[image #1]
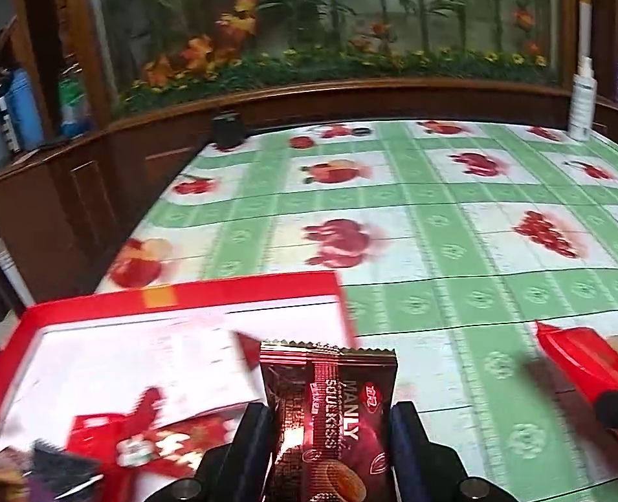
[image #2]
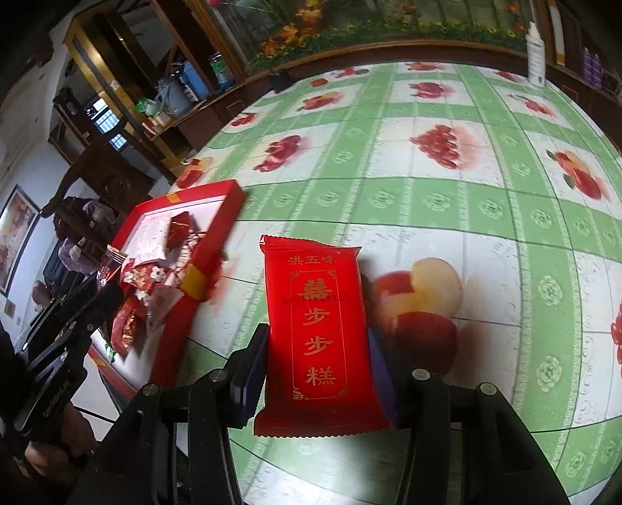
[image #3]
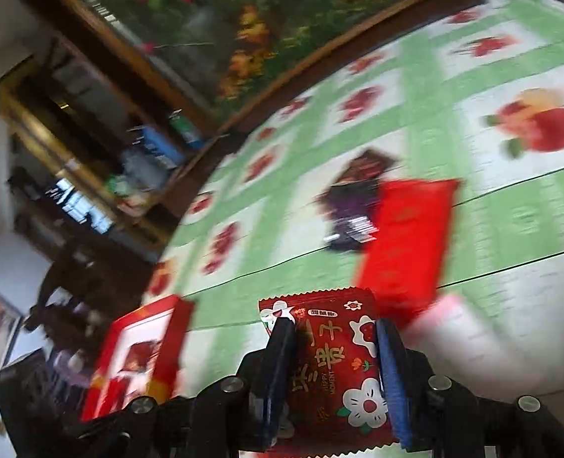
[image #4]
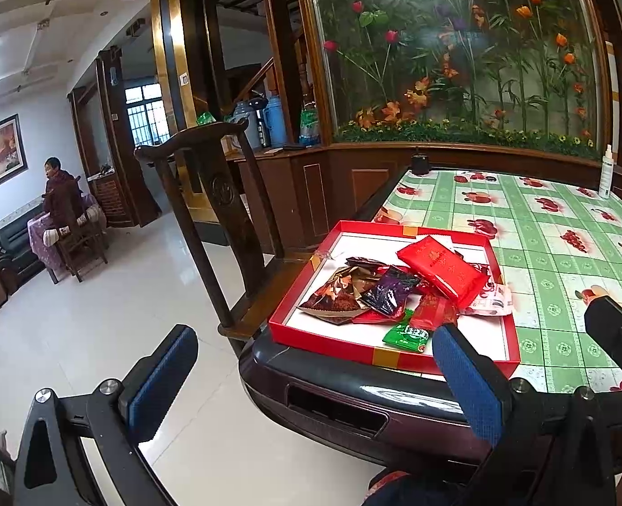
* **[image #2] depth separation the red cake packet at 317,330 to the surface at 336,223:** 0.090 m
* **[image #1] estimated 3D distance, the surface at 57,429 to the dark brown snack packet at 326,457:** 0.207 m
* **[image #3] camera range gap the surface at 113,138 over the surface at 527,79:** 1.980 m
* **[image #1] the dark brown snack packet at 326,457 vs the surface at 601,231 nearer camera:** the dark brown snack packet at 326,457
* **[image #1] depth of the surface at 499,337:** 0.251 m
